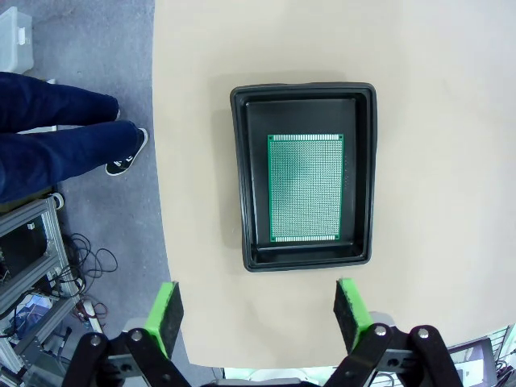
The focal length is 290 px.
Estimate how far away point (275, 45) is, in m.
0.269
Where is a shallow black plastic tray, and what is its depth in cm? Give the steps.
Position in the image: (339, 108)
Endpoints: (240, 179), (374, 171)
Size in the image = sqrt((374 - 240)^2 + (179 - 171)^2) = 134 px
Actual size: about 13.4 cm
Distance from the camera = focal length * actual size / size in the image = 290 * 13.4 / 134 = 29.0 cm
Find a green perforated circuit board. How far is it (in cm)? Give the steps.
Position in the image: (305, 161)
Endpoints: (305, 135), (305, 240)
Size in the image = 240 - 135 = 105 px
Actual size: about 11.8 cm
Distance from the camera = focal length * actual size / size in the image = 290 * 11.8 / 105 = 32.6 cm
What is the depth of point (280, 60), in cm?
27.3
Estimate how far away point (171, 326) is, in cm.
11.2
